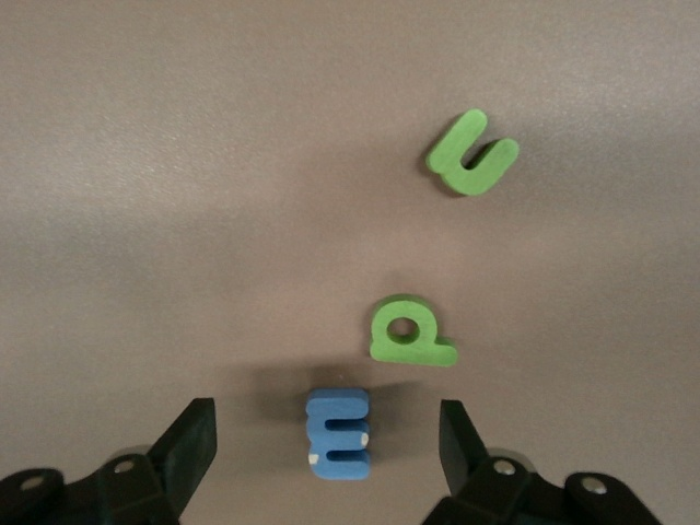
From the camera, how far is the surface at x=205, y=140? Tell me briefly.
Close to 14.8 cm.
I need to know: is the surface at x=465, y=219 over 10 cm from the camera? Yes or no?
Yes.
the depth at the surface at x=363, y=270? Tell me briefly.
15.6 cm.
